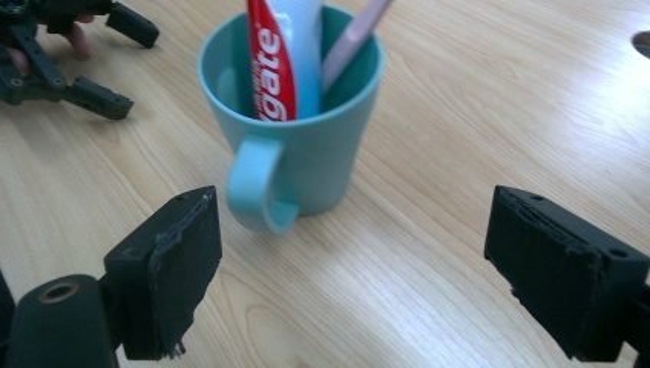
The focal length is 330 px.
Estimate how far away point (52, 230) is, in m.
0.221
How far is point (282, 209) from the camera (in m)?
0.193
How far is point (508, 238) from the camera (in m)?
0.082
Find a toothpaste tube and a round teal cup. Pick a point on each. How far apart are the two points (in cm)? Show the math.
Toothpaste tube: pixel (285, 22), depth ~ 14.8 cm
Round teal cup: pixel (292, 169), depth ~ 16.4 cm
Offset across the image ~ 6.5 cm
Depth offset = 16.4 - 14.8 = 1.6 cm
Distance = sqrt(offset across the image**2 + depth offset**2) = sqrt(6.5**2 + 1.6**2) = 6.7 cm
